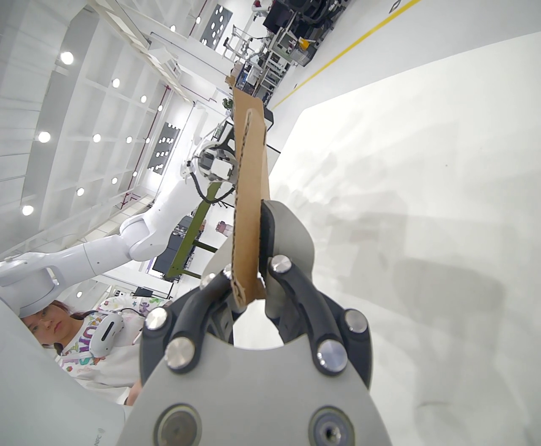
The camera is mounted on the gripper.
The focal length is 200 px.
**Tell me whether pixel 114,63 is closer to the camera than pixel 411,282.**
No

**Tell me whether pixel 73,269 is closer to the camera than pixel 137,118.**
Yes

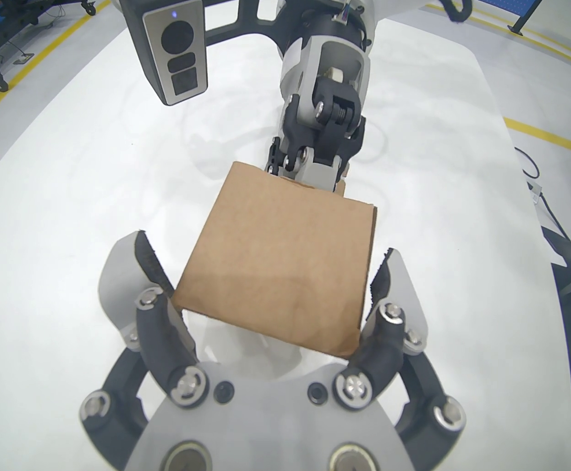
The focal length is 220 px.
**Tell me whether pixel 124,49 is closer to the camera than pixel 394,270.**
No

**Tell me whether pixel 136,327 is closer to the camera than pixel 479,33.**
Yes

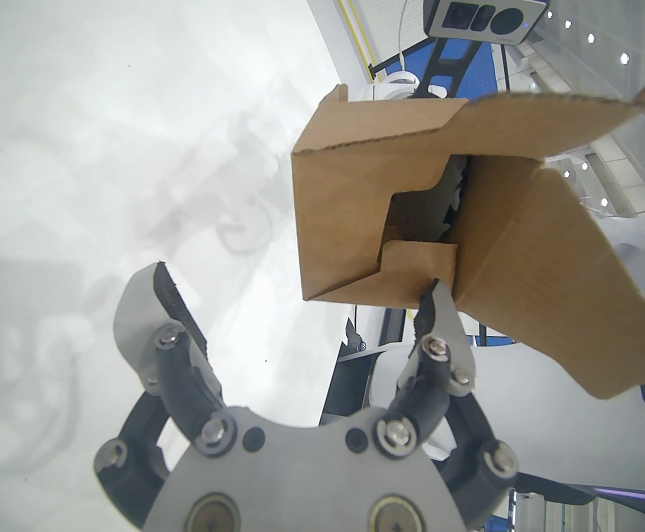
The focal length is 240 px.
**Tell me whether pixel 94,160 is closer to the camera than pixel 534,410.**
Yes

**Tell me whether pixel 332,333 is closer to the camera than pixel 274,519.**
No

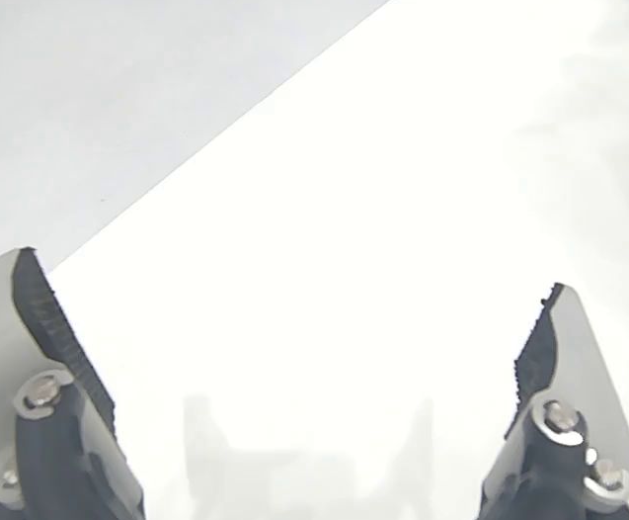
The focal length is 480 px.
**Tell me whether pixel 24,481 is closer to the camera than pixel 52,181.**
Yes

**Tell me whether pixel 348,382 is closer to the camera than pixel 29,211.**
Yes

